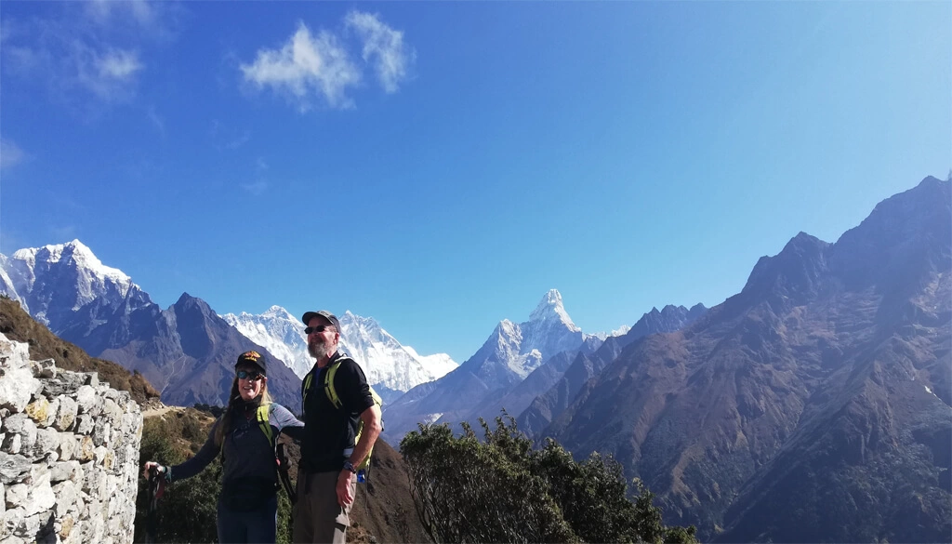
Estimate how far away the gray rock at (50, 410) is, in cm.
508.2
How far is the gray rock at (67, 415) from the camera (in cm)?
531.6
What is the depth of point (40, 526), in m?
4.77
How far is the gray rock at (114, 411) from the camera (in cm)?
671.5
